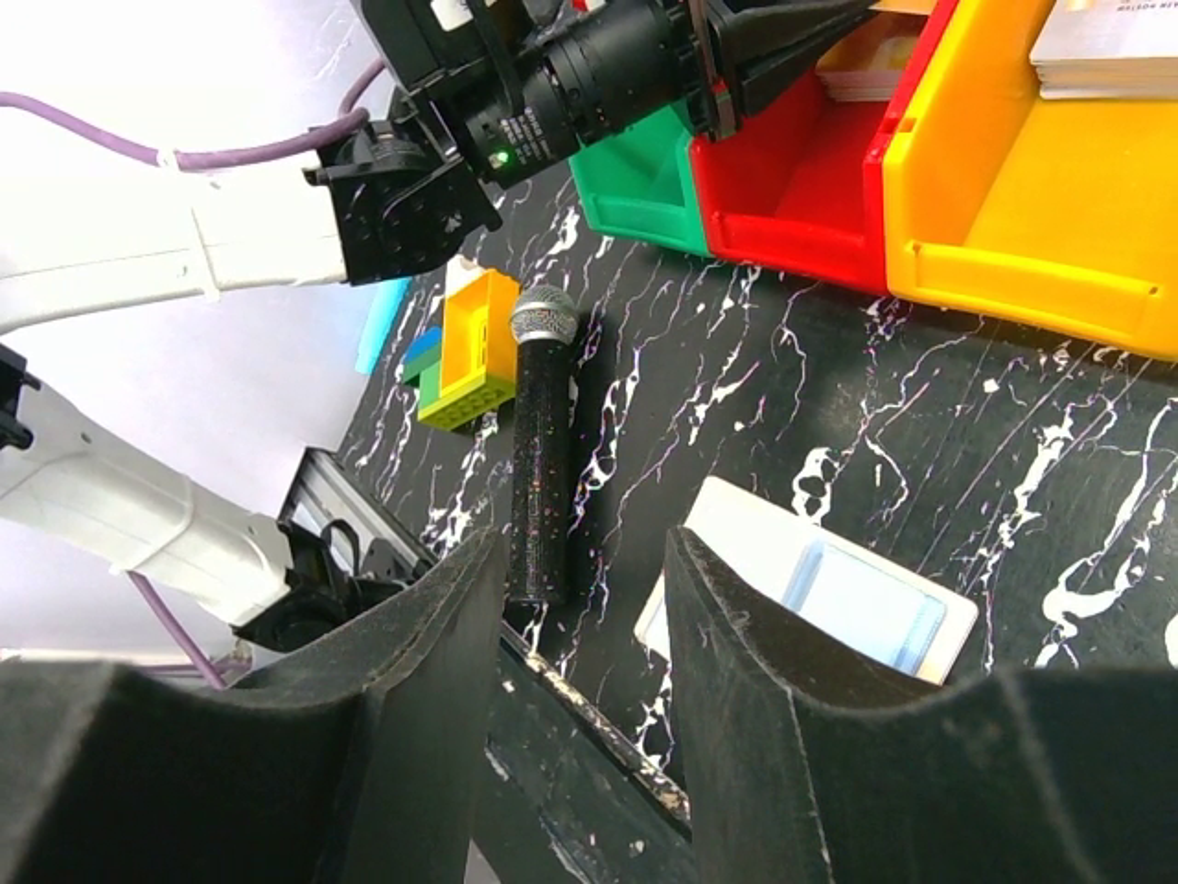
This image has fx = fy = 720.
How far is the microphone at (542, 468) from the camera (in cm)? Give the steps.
Actual size ≈ 22.2 cm
Opposite edges: (541, 601), (544, 286)
Size in the image = √((544 − 541)² + (601 − 286)²) = 315 px
Distance from the camera = focal length × actual size / size in the image = 720 × 22.2 / 315 = 50.7 cm
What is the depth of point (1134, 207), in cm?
30.3
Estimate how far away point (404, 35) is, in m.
0.311
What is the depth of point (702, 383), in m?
0.452
